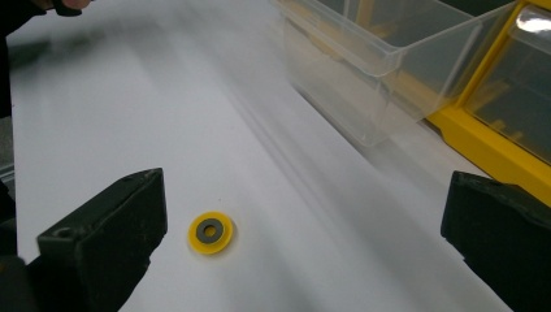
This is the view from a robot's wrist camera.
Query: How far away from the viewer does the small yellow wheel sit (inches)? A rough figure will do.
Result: 8
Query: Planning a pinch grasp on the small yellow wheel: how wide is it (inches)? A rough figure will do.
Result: 1
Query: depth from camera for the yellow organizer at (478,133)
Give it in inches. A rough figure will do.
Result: 8
